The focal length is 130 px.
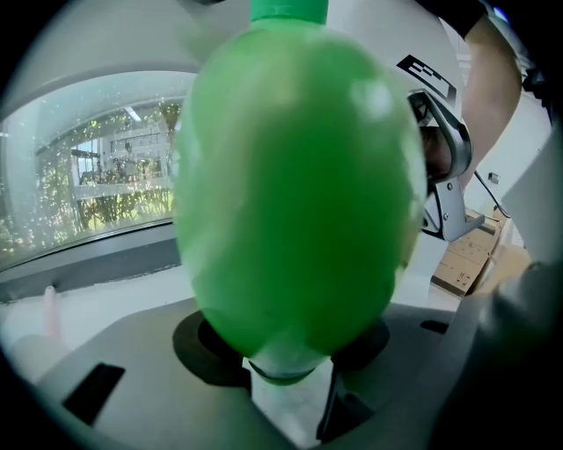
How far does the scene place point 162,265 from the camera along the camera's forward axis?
0.165m
